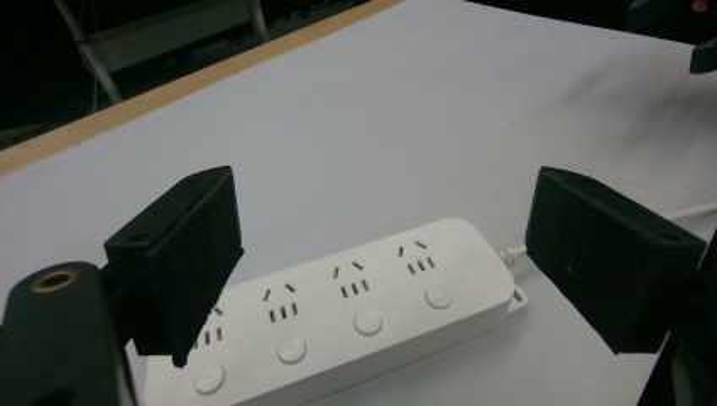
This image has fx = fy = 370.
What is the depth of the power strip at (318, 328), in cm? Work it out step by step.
Real size ≈ 20.3 cm
Edges: (148, 383), (506, 269)
Apparent size = √((506 - 148)² + (383 - 269)²) = 376 px
Depth = focal length × real size / apparent size = 370 × 20.3 / 376 = 20.0 cm
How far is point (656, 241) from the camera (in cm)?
6.6
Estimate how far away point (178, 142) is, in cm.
39.2
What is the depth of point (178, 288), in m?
0.07
